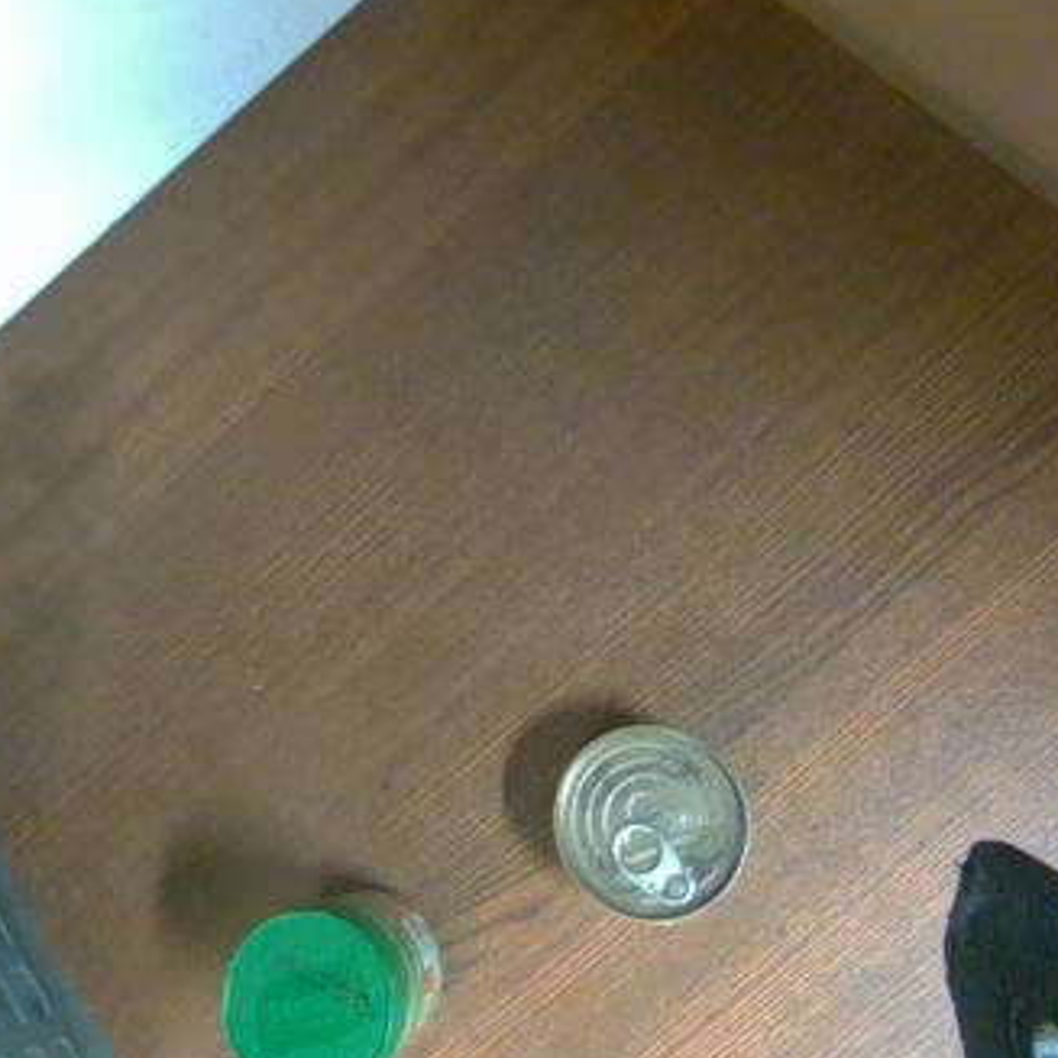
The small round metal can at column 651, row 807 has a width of 0.08m.
